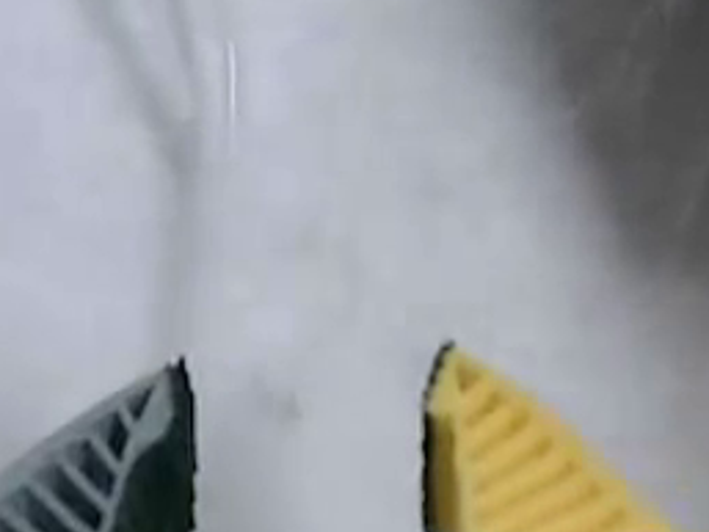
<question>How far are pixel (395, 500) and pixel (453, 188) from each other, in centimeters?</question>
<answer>~4.5 centimeters</answer>
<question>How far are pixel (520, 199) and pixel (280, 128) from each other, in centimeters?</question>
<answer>~3.7 centimeters</answer>
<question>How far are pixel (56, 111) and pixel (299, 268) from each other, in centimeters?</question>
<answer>~4.6 centimeters</answer>
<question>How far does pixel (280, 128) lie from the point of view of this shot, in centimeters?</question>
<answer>~18.7 centimeters</answer>
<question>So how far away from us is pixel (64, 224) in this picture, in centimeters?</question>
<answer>~18.4 centimeters</answer>
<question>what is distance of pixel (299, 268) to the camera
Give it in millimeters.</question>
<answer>~181 millimeters</answer>
